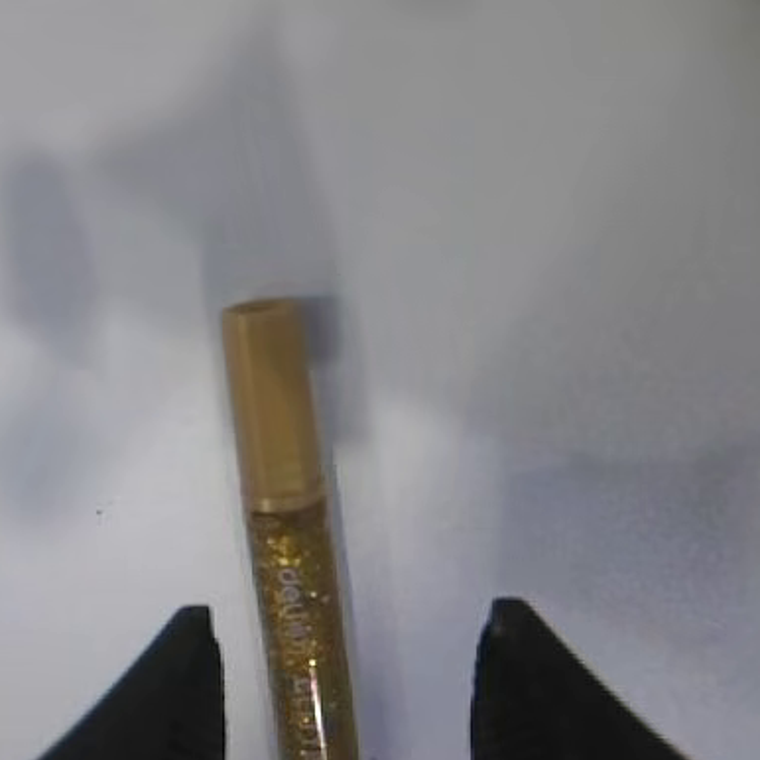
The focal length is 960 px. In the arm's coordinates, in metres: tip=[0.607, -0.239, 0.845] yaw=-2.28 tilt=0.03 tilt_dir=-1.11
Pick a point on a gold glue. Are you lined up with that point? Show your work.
Gold glue: pixel (300, 644)
Going straight down, the gripper lands at: (336, 487)
Error right in the image: about -0.006 m
Error up in the image: about -0.025 m
Image right, in the arm's axes = (cos(yaw), sin(yaw)) = (cos(-2.28), sin(-2.28)) = (-0.651, -0.759)
Image up, in the arm's axes = (-sin(yaw), cos(yaw)) = (0.759, -0.651)
Move = error right * image right + error up * image up = -0.006 * (-0.651, -0.759) + (-0.025) * (0.759, -0.651) = (-0.015, 0.021) m
Target = tip + move = (0.607, -0.239) + (-0.015, 0.021) = (0.592, -0.218) m
Length of the move = sqrt((-0.015)^2 + 0.021^2) = 0.026 m
Lined up (within 0.02 m)? 0.026 >= 0.02, so no
